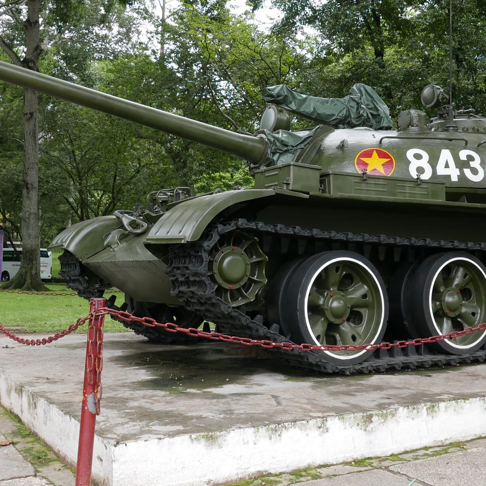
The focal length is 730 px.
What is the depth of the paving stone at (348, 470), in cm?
441.0
